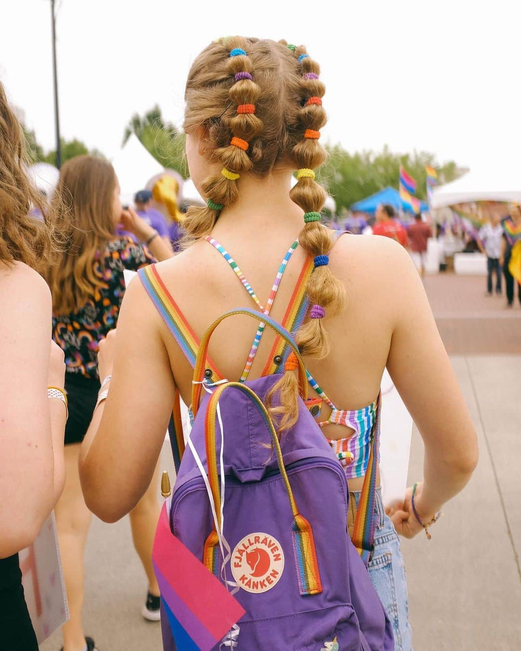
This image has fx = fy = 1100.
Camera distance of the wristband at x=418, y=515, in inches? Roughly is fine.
Roughly 61 in
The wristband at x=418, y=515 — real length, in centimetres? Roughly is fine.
Roughly 8 cm
